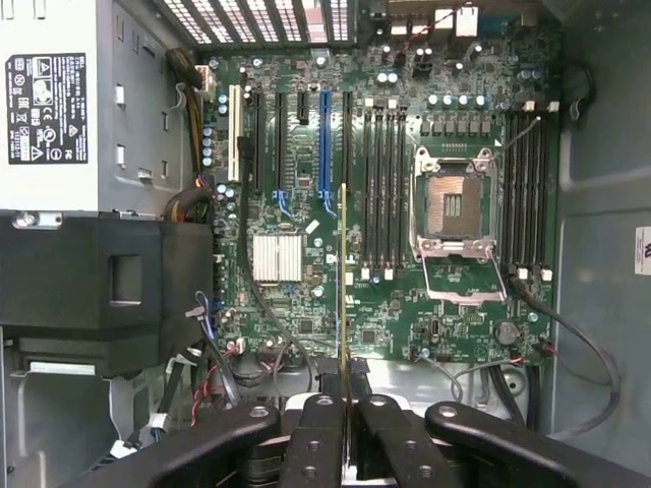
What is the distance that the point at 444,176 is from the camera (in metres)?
0.358

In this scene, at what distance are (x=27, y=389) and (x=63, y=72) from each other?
20.9cm

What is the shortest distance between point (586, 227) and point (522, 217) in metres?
0.053

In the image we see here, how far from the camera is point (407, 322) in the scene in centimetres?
36.9

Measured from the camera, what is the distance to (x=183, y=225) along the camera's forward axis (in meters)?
0.300

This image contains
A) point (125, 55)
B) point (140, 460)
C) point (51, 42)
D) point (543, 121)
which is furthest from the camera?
point (543, 121)

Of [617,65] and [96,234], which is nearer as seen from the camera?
[96,234]

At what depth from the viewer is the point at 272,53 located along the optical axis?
0.367 m

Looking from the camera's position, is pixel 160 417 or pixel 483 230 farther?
pixel 483 230

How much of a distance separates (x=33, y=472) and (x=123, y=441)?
0.268ft

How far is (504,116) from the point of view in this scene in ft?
1.160

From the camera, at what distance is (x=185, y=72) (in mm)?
310

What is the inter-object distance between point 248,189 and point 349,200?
0.304 feet

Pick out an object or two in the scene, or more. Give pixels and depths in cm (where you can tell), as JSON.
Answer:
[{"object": "ram", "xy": [344, 295]}, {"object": "motherboard", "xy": [305, 305], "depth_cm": 37.5}, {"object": "open socket", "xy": [453, 202], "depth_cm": 35.9}]

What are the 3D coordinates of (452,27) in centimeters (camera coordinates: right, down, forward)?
(10.6, -18.3, 32.8)

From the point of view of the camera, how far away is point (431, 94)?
0.357 m

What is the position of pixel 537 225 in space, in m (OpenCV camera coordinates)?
(0.189, -0.021, 0.353)

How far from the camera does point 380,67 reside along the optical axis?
360 millimetres
